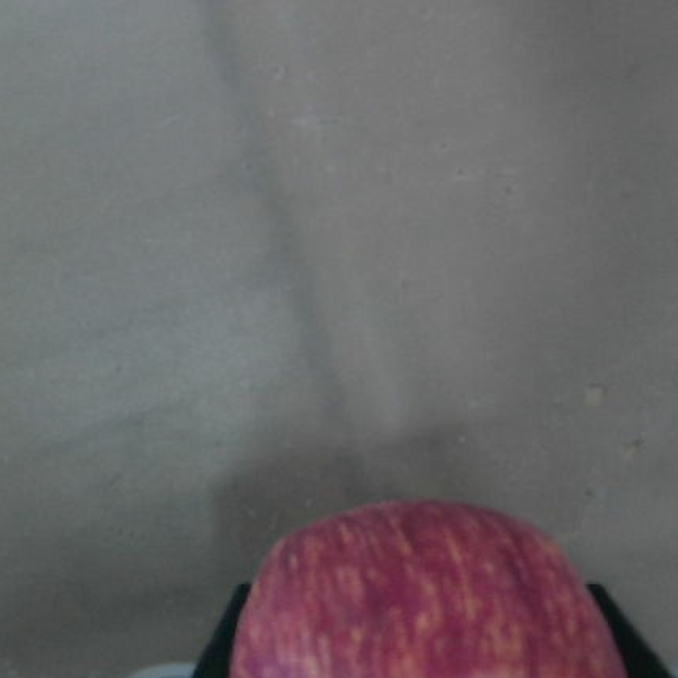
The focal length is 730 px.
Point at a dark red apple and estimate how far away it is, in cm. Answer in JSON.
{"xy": [410, 631], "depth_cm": 10.0}
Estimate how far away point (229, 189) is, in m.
0.140
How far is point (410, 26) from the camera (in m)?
0.135
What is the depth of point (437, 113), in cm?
13.7
